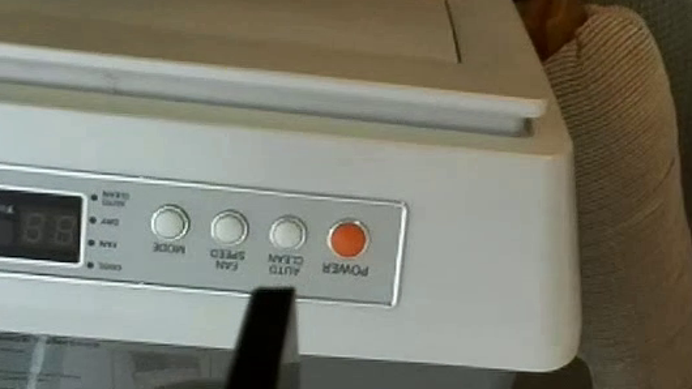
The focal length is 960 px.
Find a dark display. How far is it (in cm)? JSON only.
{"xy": [33, 225], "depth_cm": 41.0}
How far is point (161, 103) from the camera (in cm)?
41.5
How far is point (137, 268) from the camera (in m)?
0.417
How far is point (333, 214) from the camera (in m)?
0.420
